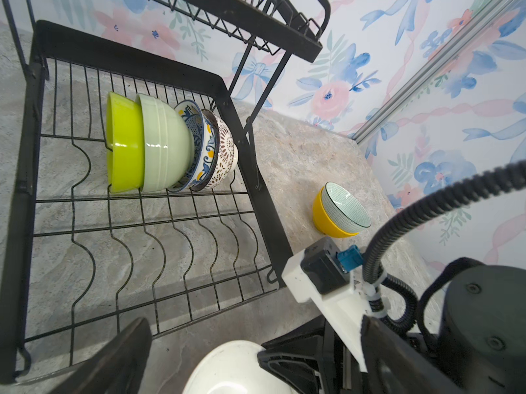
Question for the scene: gripper goes 4.1 centimetres ahead in its facing direction — is the dish rack at (19, 238) still beyond it?
=> Yes
What's the left-right separation from the fingertips to the dish rack at (19, 238) (cm)? Round it. Say it as you would aloud.
=> Left twenty centimetres
